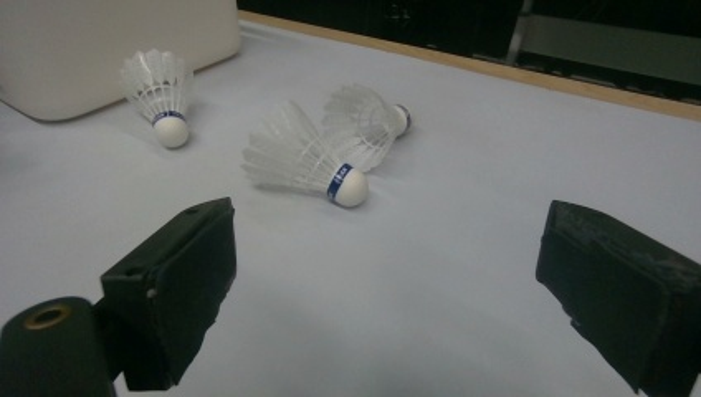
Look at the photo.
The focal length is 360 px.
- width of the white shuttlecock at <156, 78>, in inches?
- Looks like 2.2 in.
